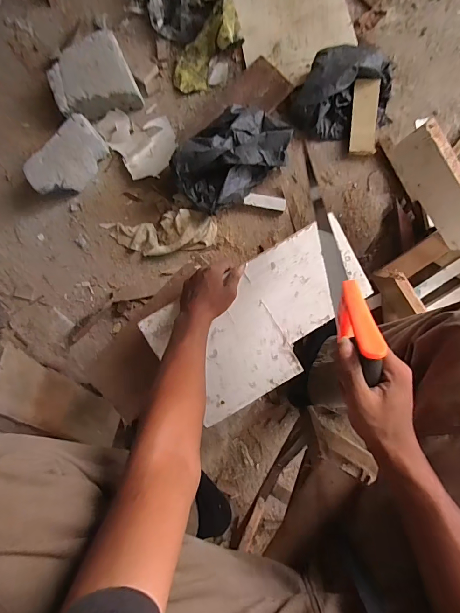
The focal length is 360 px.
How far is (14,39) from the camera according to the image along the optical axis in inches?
39.58

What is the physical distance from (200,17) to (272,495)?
1.170 meters

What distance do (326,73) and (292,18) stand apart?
0.221m

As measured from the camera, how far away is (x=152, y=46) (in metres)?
0.953

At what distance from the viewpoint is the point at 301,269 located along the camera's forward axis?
0.626 m

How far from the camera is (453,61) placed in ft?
2.866

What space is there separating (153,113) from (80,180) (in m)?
0.256

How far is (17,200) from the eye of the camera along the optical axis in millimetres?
995

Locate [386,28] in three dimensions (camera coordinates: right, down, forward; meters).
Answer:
(0.384, -0.681, 0.890)

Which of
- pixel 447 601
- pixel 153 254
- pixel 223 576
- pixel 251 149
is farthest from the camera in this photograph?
pixel 153 254

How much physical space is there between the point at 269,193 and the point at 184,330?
51.1 centimetres

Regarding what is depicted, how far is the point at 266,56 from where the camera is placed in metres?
0.910

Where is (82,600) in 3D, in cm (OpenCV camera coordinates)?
(-9.2, 18.3, 22.7)

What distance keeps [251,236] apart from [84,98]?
540mm

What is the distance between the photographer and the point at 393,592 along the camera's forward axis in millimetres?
364

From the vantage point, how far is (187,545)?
0.400m

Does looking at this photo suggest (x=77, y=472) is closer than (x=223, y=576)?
Yes

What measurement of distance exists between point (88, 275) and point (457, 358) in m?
0.832

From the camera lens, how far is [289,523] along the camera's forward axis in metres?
0.479

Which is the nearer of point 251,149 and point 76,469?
point 76,469

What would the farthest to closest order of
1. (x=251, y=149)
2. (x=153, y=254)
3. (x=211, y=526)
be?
(x=153, y=254)
(x=251, y=149)
(x=211, y=526)

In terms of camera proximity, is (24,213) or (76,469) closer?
(76,469)

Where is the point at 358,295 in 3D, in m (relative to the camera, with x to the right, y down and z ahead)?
(0.137, -0.012, 0.386)
